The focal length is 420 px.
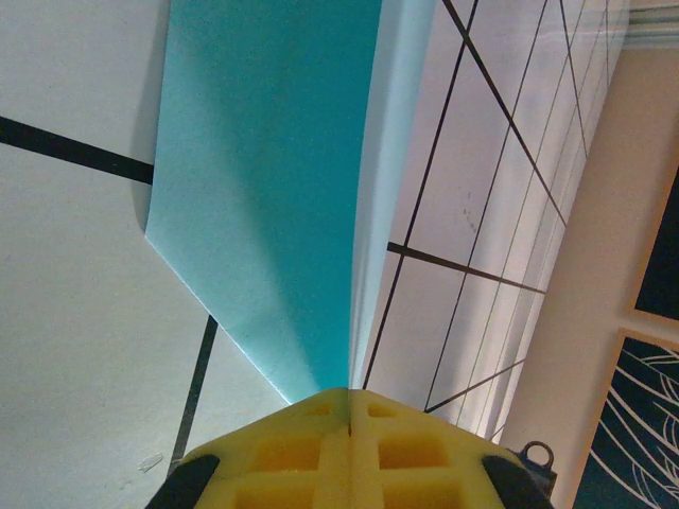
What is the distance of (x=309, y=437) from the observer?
0.232 feet

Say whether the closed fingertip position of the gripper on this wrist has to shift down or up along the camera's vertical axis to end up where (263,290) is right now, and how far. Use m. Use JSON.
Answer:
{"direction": "up", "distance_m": 0.025}

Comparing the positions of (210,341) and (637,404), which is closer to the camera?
(210,341)

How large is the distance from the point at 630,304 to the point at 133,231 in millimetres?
695

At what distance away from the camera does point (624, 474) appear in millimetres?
583

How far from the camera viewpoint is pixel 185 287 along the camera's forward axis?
0.331 feet

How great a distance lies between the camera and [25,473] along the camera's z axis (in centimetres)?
8.2

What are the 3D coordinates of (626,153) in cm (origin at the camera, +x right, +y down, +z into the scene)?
(43.2, -15.5, 62.1)

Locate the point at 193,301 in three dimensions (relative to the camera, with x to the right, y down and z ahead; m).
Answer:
(-0.036, 0.011, 0.104)

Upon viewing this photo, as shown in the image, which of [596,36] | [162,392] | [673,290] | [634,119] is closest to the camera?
[162,392]

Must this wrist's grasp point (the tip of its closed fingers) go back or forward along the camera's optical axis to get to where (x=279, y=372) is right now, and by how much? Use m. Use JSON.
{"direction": "forward", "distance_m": 0.043}

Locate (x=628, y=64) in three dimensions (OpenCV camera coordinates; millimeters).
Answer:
(444, -294, 634)

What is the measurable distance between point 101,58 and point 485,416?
1.612ft

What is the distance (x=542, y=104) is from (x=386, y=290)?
0.767 feet

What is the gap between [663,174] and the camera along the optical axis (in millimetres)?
597

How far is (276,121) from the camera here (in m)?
0.105

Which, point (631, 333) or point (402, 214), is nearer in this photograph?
point (402, 214)

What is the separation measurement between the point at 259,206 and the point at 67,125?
0.047 m

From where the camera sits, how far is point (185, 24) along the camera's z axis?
8.3cm

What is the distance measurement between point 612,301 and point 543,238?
0.230 metres

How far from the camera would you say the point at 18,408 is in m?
0.078

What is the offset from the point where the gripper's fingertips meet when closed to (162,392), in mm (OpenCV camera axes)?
(-45, 0, 10)

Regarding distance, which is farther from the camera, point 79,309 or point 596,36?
point 596,36

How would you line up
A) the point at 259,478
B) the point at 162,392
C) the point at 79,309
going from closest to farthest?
the point at 259,478 < the point at 79,309 < the point at 162,392

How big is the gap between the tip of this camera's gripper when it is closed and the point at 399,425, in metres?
0.023

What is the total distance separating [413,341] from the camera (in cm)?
23.1

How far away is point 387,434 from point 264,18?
9.2 cm
